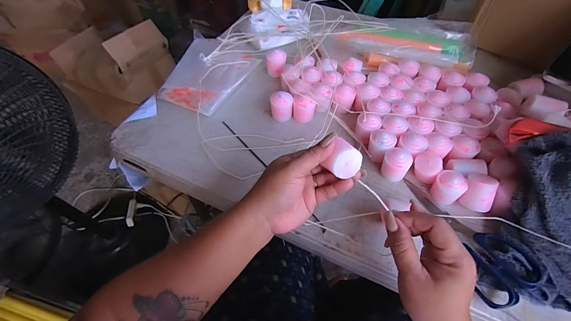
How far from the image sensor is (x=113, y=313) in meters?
0.273

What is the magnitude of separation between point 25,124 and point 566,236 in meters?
0.892

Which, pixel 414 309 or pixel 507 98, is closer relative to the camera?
pixel 414 309

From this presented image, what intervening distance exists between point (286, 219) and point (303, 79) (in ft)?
0.945

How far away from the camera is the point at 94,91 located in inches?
56.85

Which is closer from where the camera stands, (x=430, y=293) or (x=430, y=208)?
(x=430, y=293)

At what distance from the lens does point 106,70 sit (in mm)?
1240

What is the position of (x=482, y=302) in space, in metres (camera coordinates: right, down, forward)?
(0.227, 0.163, 0.333)

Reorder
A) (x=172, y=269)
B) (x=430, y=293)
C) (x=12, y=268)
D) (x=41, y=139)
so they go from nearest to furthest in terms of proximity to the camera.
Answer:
(x=430, y=293)
(x=172, y=269)
(x=41, y=139)
(x=12, y=268)

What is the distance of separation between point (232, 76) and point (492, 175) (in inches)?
18.01

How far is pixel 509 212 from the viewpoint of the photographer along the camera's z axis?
1.207 feet

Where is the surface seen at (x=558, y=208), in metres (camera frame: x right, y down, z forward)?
(0.311, 0.054, 0.328)

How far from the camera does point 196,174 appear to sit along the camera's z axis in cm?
44.3

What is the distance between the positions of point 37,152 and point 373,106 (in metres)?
0.707

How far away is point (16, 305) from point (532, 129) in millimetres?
1373

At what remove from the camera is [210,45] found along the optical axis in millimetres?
625

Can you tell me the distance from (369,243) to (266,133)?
240 millimetres

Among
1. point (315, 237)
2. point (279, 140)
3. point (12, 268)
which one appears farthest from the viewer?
point (12, 268)

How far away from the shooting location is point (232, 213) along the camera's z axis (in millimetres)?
297

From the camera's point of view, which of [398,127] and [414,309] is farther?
[398,127]

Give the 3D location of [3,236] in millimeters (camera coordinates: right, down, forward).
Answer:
(-1045, 282, 1069)

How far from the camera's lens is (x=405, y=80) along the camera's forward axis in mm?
502

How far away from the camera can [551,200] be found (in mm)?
329
